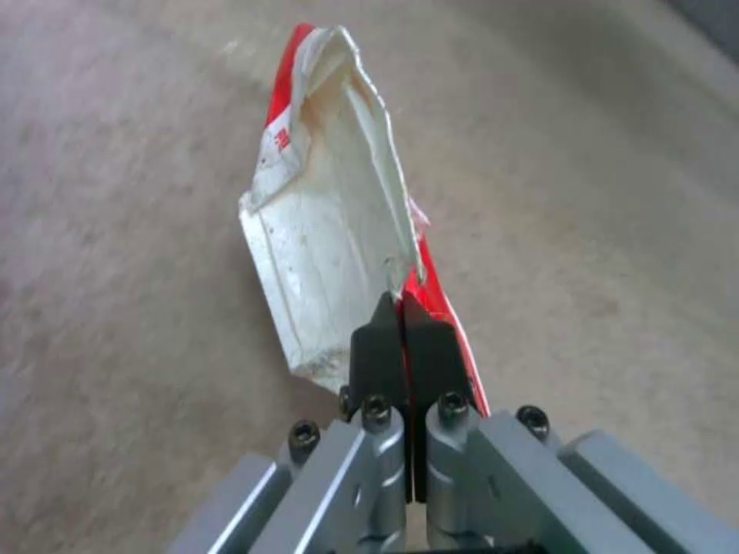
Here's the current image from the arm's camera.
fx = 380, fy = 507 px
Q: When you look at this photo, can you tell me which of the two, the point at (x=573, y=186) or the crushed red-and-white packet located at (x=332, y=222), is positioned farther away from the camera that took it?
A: the point at (x=573, y=186)
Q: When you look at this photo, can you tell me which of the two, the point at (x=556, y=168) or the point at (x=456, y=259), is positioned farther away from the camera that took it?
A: the point at (x=556, y=168)
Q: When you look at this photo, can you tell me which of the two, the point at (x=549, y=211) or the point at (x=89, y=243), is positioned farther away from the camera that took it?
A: the point at (x=549, y=211)
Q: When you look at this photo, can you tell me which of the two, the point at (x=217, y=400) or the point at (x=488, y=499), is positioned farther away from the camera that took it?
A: the point at (x=217, y=400)
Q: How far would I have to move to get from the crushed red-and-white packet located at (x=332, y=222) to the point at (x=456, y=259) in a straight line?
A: 11.5 centimeters
